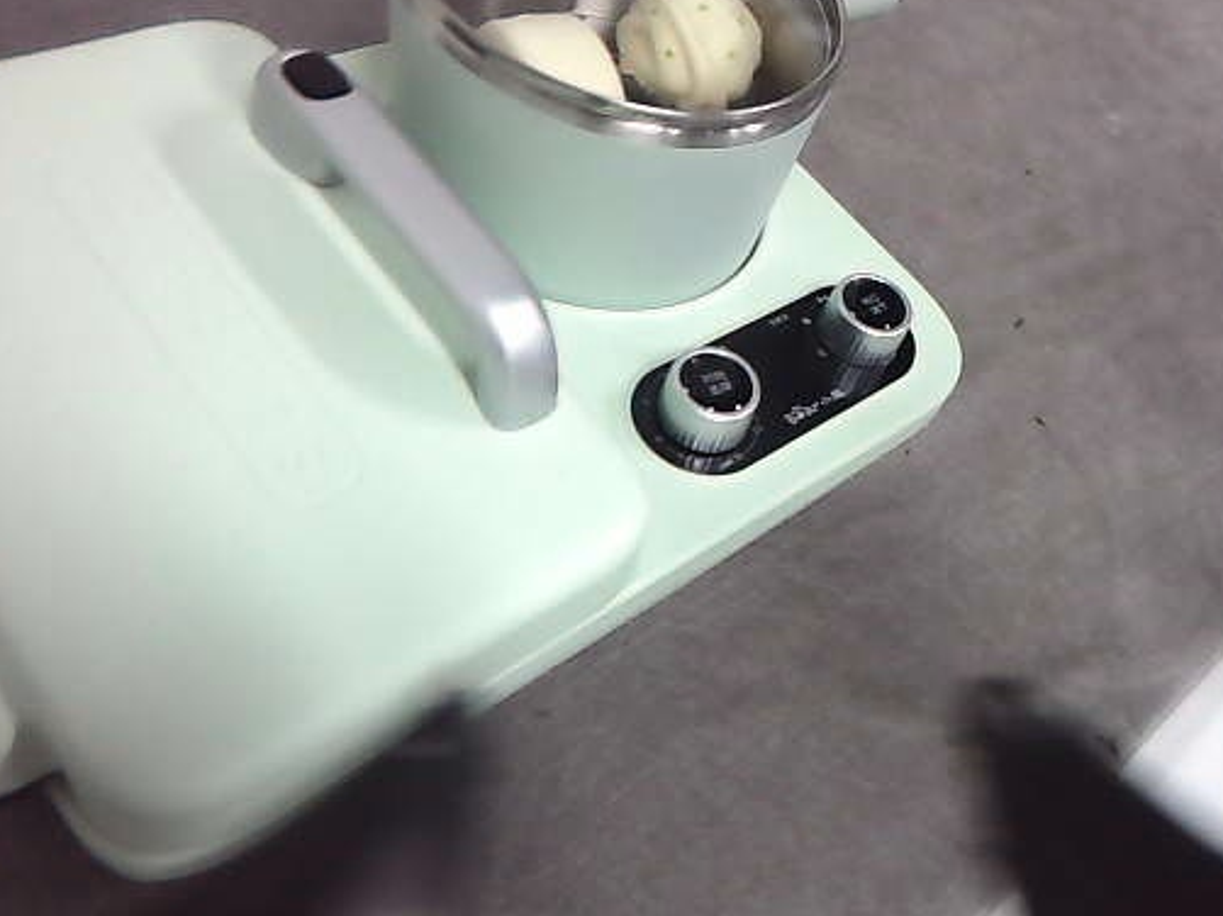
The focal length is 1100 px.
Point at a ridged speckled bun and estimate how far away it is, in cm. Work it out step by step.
Location: (685, 37)
Edge pixels: (617, 45), (761, 45)
Size in pixels = 761 - 617 = 144 px
Actual size ≈ 5.4 cm
Distance = focal length × actual size / size in pixels = 1100 × 5.4 / 144 = 41.2 cm
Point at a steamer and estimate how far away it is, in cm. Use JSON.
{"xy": [595, 186], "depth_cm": 36.1}
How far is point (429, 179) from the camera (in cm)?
32.7
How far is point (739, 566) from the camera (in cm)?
43.4
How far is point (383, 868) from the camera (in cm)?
8.9
